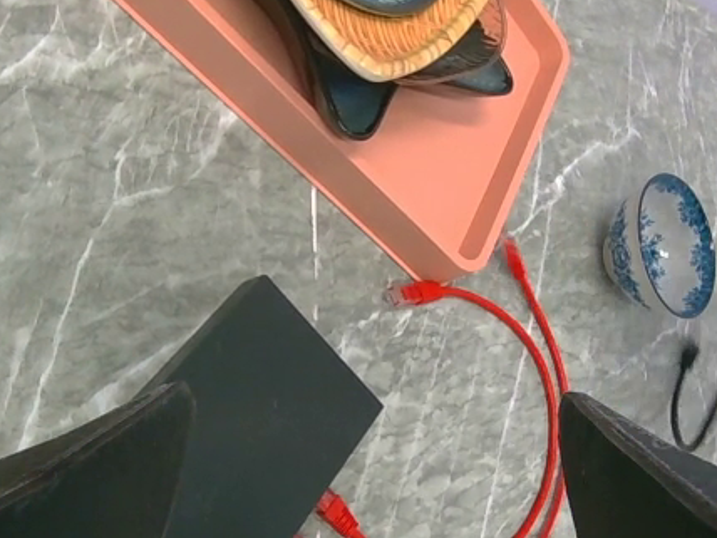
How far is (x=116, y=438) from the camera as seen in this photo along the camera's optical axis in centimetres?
11.3

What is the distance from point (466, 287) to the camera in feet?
1.468

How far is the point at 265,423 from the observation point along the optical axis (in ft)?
1.034

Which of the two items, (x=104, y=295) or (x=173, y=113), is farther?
(x=173, y=113)

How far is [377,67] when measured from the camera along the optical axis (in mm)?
293

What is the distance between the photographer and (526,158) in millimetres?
450

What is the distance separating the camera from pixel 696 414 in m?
0.600

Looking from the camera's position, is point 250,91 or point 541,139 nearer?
point 250,91

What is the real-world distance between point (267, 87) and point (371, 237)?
0.355 feet

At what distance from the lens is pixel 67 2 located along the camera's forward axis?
32.7 centimetres

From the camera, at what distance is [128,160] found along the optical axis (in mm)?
328

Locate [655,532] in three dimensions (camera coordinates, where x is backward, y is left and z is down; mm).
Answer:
(-86, -42, 37)

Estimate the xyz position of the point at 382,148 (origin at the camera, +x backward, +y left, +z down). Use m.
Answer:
(-0.404, -0.015, -0.072)

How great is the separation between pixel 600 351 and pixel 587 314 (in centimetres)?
3.3

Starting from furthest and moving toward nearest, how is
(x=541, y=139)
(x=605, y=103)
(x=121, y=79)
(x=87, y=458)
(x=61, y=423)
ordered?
(x=605, y=103)
(x=541, y=139)
(x=121, y=79)
(x=61, y=423)
(x=87, y=458)

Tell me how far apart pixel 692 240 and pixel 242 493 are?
0.449m

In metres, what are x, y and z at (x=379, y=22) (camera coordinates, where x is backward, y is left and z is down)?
(-0.353, -0.012, -0.128)

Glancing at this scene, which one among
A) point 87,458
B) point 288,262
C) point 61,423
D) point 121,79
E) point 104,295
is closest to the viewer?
point 87,458

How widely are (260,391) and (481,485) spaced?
188mm

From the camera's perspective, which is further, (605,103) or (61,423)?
(605,103)

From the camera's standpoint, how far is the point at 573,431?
0.426 ft

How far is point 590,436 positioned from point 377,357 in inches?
10.92

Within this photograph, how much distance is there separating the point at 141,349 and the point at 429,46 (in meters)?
0.209
